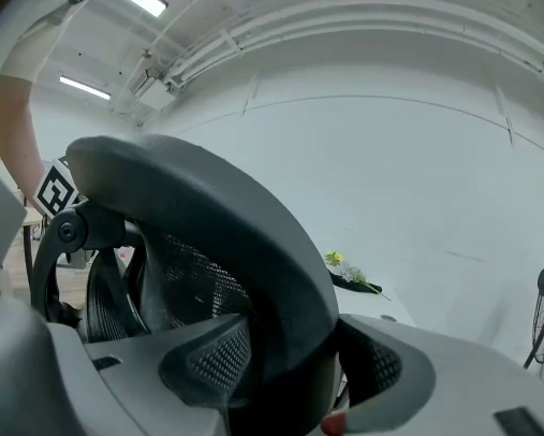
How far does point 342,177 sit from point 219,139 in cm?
153.7

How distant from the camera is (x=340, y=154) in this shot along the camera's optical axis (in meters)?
1.13

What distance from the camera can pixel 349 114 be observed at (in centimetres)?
115.0

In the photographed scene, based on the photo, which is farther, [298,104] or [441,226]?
[298,104]

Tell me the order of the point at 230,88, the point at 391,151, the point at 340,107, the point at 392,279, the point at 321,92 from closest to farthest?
the point at 392,279 → the point at 391,151 → the point at 340,107 → the point at 321,92 → the point at 230,88

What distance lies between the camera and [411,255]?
0.79 m

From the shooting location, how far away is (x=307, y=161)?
125.6 cm

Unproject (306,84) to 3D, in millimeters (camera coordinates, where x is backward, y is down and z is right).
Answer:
(-1425, -1393, 316)

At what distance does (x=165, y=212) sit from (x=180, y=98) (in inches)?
171.88

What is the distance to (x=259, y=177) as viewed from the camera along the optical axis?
1463 mm

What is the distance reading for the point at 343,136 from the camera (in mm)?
1143

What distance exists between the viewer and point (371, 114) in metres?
1.06

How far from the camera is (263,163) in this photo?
4.822 feet

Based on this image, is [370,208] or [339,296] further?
[370,208]

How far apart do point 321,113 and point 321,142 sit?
31.5cm

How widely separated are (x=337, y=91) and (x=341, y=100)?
0.437 ft

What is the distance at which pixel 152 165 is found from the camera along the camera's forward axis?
3.01 inches

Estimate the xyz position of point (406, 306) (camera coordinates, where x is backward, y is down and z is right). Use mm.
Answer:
(-734, 551, 841)

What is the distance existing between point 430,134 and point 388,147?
366 mm

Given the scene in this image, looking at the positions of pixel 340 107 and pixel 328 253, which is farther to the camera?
pixel 340 107

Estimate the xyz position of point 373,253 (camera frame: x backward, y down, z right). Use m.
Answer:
(-0.906, 0.225, 0.654)

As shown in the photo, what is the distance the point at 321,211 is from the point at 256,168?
73.7 cm

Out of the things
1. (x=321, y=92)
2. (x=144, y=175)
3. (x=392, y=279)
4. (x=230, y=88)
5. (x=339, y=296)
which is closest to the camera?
(x=144, y=175)
